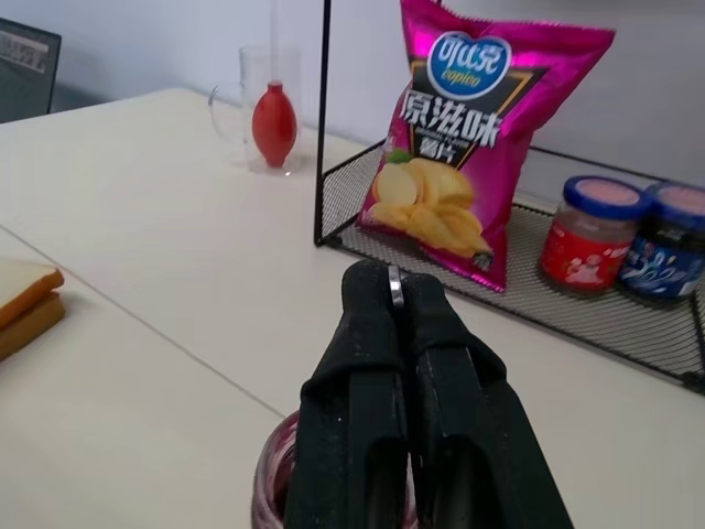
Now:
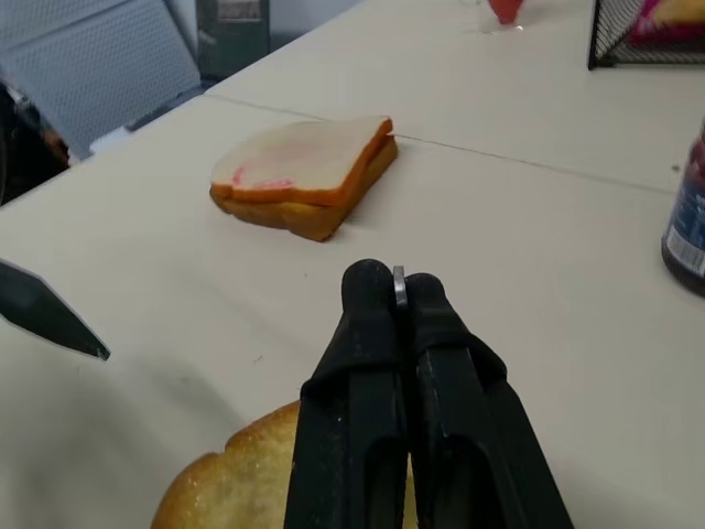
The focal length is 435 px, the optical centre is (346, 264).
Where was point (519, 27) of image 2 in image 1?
[287, 172]
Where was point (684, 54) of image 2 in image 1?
[395, 253]
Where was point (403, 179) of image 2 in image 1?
[50, 355]
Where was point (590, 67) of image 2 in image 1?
[318, 244]
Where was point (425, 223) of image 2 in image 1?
[30, 441]
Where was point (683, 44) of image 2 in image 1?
[398, 242]
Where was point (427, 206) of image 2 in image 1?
[51, 410]
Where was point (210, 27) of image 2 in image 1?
out of view
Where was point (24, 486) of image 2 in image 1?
out of view
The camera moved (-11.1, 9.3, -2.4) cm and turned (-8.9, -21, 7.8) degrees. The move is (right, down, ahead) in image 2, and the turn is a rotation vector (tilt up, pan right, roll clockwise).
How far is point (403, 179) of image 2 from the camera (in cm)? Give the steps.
Match in image 1: (50, 355)
Lens distortion: small
With the camera's turn undone = (50, 355) rotated by (8.9, 21, -7.8) degrees = (255, 300)
Shift in x = 255 - 403 = -148 px
Pixels from centre = 255 - 346 = -91 px
Depth = (focal length * move right - pixels from centre * move ahead) / shift = (435 * (-11.1) - (-91) * (-2.4)) / (-148) = (-4828.5 - 218.4) / (-148) = -5046.9 / (-148) = 34.1 cm
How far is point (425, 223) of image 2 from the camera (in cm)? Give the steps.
Match in image 1: (30, 441)
Lens distortion: small
With the camera's turn undone = (30, 441) rotated by (8.9, 21, -7.8) degrees = (254, 369)
Shift in x = 254 - 425 = -171 px
Pixels from centre = 254 - 346 = -92 px
Depth = (focal length * move right - pixels from centre * move ahead) / shift = (435 * (-11.1) - (-92) * (-2.4)) / (-171) = (-4828.5 - 220.8) / (-171) = -5049.3 / (-171) = 29.5 cm
